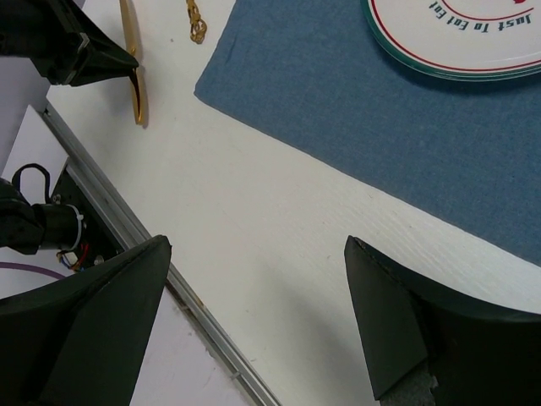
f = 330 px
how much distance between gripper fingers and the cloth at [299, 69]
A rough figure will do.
225 millimetres
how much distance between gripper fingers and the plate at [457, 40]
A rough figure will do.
221 millimetres
